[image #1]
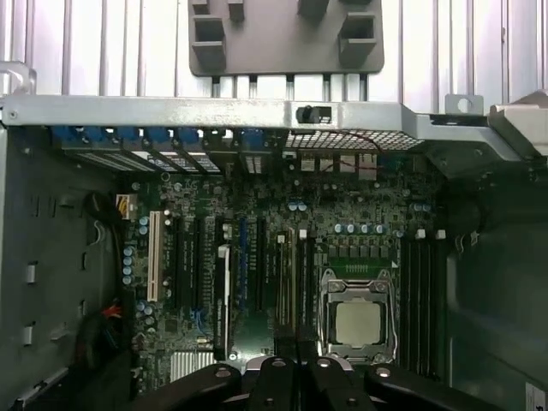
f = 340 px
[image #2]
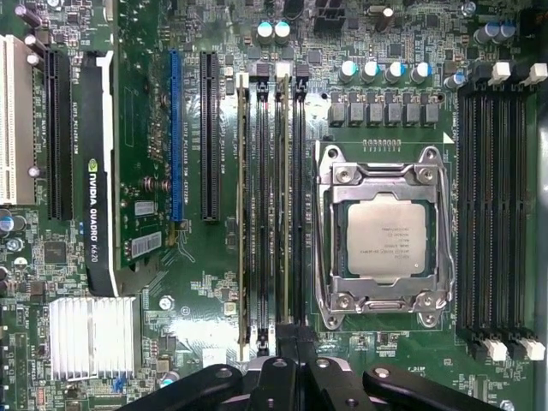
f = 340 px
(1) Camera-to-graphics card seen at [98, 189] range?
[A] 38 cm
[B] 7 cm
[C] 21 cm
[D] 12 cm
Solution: [D]
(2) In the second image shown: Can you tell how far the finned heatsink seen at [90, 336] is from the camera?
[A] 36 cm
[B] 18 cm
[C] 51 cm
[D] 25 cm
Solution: [B]
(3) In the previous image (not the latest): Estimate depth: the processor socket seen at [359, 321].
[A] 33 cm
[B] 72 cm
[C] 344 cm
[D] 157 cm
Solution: [A]
